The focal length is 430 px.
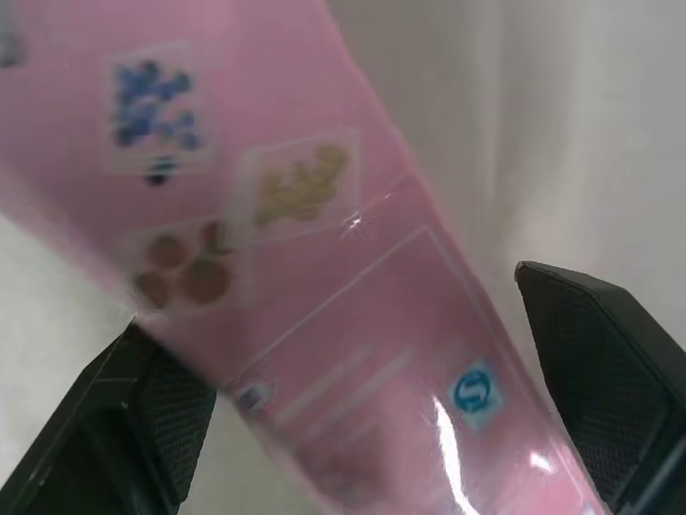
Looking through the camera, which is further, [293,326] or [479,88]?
[479,88]

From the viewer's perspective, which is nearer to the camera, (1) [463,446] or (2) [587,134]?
(1) [463,446]

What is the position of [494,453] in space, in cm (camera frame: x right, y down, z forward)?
(2.7, 3.5, 7.5)

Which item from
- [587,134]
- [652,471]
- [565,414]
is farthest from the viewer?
[587,134]

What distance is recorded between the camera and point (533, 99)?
0.105 meters

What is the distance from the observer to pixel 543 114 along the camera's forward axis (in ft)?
0.351

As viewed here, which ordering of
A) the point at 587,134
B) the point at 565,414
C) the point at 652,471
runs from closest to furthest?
the point at 652,471 < the point at 565,414 < the point at 587,134

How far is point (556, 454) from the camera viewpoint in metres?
0.077

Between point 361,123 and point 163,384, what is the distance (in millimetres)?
51

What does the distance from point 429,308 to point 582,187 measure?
0.235 feet

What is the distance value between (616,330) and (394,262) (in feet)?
0.120

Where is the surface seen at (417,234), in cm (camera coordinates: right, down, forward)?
(1.2, -0.4, 7.2)

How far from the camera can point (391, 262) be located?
7.0 centimetres

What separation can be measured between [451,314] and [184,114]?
0.173 feet

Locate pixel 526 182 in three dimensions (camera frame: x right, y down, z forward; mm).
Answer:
(48, -20, 111)

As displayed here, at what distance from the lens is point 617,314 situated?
2.68 inches

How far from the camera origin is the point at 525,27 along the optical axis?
0.331ft

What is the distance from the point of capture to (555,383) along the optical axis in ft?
0.272

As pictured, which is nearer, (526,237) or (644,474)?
(644,474)

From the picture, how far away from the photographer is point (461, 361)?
73mm

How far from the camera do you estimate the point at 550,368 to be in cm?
8.5
